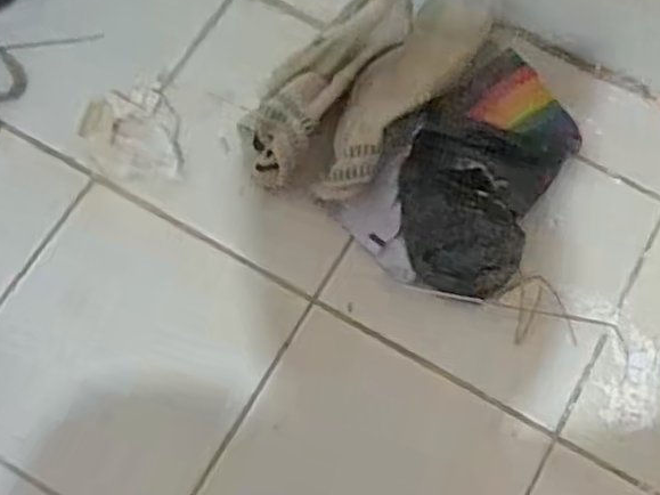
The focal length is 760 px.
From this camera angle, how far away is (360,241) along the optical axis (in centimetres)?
56.9

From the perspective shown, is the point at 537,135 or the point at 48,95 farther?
the point at 48,95

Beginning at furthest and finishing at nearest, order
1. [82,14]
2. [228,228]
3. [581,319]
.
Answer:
[82,14] → [228,228] → [581,319]

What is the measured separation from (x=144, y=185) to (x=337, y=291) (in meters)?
0.169

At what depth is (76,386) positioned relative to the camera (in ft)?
1.888

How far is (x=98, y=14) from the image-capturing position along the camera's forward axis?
0.662 metres

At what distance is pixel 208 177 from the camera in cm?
60.5

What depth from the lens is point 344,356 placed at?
56.3 centimetres

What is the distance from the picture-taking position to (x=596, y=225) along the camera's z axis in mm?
550

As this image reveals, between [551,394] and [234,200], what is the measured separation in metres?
0.279

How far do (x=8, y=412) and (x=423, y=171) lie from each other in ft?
1.099

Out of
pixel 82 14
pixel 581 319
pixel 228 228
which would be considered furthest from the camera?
pixel 82 14

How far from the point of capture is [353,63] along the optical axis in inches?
23.46

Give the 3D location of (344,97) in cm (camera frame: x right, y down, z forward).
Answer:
(1.2, -11.5, 58.3)

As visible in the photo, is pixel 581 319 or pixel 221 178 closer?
pixel 581 319

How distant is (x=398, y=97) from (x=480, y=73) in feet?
0.221

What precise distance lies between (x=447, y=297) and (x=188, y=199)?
21.3cm

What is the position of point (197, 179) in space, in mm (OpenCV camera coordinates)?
(-100, -53, 606)

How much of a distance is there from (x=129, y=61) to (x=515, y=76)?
12.92 inches

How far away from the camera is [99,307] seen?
0.590 metres

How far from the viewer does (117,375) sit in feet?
1.898

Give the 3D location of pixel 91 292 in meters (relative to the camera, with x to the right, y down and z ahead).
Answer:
(-0.172, 0.032, 0.591)

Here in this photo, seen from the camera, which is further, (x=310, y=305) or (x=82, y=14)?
(x=82, y=14)
